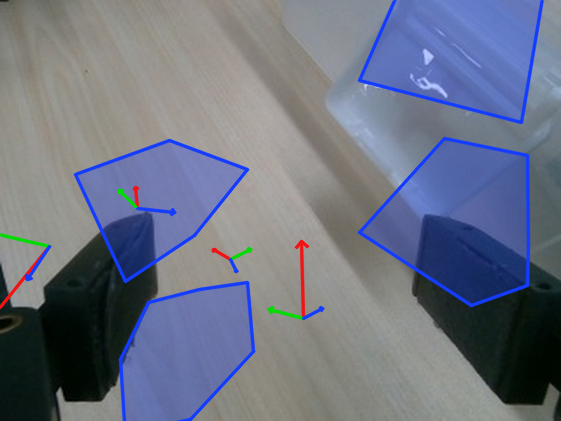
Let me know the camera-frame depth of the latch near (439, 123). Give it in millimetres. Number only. 138
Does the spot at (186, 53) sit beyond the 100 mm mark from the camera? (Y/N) Y
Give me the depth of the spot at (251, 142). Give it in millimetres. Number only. 215
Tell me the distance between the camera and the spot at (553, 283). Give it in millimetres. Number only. 71
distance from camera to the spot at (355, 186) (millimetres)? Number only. 203
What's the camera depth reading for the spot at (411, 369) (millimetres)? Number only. 170
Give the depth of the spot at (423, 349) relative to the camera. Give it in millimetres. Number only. 173
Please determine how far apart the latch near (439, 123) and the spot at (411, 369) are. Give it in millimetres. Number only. 105
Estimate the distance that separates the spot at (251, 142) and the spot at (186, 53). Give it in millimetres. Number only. 82
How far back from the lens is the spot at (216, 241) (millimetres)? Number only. 192
